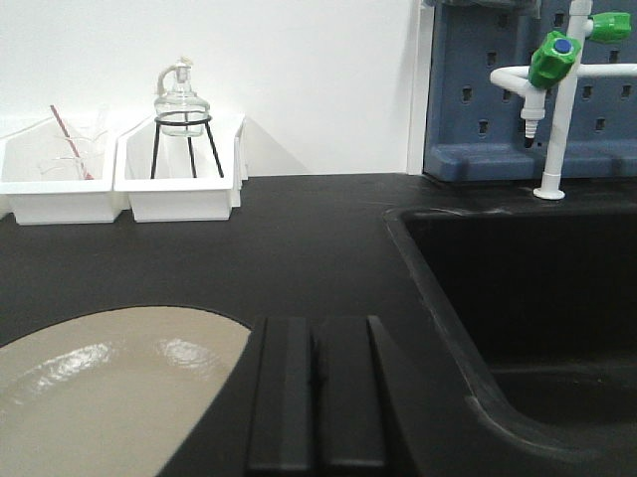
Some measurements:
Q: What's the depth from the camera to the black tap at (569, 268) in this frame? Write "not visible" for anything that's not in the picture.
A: not visible
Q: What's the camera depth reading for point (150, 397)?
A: About 320 millimeters.
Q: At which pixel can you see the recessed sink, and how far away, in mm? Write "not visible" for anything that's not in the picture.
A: (537, 318), 778 millimeters
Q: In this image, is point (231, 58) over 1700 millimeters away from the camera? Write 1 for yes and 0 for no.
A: 0
